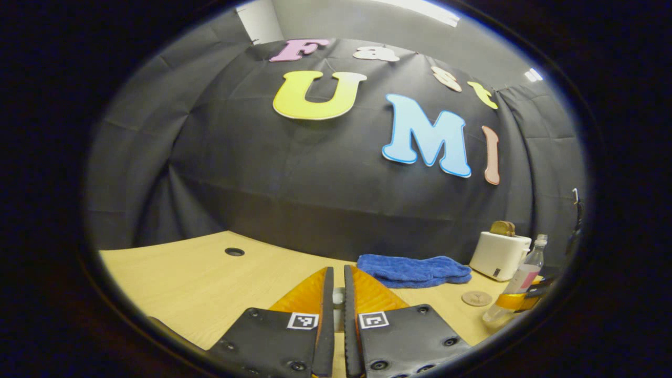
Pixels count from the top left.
the spot at pixel x=288, y=313 distance from viewpoint: 6.0 cm
the spot at pixel x=269, y=125 distance from viewpoint: 51.0 cm
the spot at pixel x=254, y=305 distance from viewpoint: 17.7 cm
the spot at pixel x=248, y=208 distance from viewpoint: 50.2 cm
